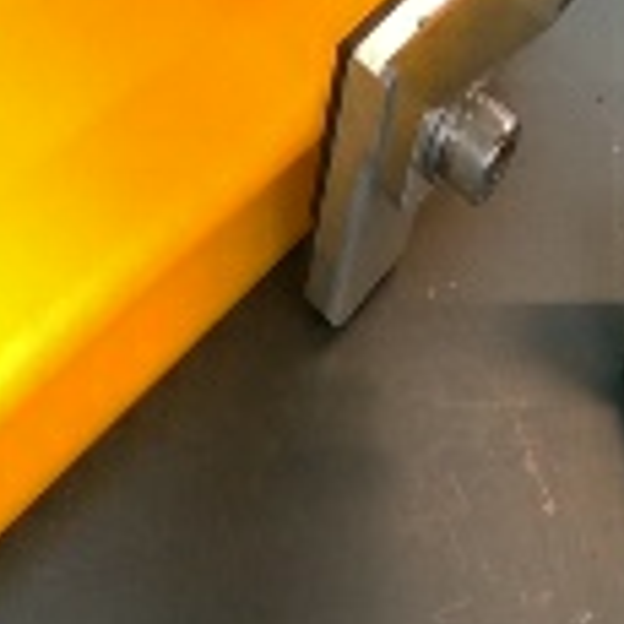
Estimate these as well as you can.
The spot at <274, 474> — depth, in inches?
Close to 4.9 in.
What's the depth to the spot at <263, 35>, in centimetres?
Approximately 12.4 cm.
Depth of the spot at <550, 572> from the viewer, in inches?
The spot at <550, 572> sits about 4.9 in away.
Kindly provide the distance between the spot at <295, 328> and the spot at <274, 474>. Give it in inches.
Roughly 0.8 in in a straight line.
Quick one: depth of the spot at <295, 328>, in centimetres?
I'd say 14.0 cm.
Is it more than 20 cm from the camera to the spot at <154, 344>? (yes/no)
no
